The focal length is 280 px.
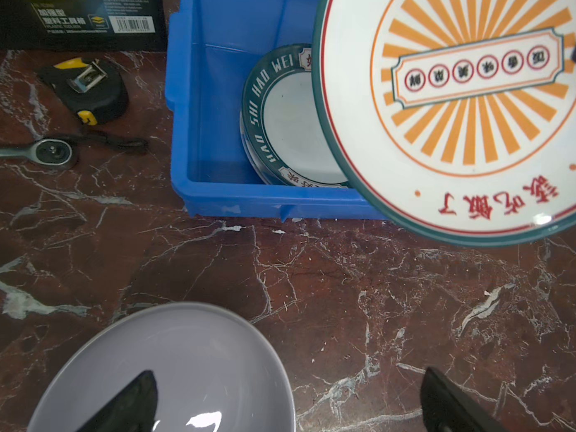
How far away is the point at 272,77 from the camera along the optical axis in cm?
34.3

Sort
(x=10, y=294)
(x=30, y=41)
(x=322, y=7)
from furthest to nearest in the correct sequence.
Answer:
1. (x=30, y=41)
2. (x=10, y=294)
3. (x=322, y=7)

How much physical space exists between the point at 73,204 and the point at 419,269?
405mm

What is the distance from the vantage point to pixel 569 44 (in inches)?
6.37

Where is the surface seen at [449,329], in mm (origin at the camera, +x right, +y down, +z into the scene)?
(206, 136, 351)

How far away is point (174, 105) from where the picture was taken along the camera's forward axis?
234 millimetres

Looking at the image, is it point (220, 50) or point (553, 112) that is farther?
point (220, 50)

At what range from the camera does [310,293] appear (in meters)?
0.318

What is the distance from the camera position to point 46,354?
24.2cm

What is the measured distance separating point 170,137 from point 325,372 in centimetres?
30.3

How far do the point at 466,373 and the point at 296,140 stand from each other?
0.341m

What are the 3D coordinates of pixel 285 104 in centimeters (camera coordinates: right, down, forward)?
(-0.3, -12.9, 34.8)

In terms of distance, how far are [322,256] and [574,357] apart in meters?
0.400

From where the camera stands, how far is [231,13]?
330mm

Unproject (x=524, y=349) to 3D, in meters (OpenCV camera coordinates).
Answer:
(0.321, 0.169, 0.372)

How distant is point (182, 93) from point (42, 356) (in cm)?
24.6

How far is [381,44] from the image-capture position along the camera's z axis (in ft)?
0.553

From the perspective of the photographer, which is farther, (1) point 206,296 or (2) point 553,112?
(1) point 206,296

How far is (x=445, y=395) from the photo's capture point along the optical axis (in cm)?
7.9

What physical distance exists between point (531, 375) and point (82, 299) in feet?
1.783

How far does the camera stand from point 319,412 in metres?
0.285

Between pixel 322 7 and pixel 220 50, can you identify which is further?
pixel 220 50

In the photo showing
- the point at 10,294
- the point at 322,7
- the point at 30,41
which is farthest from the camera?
the point at 30,41
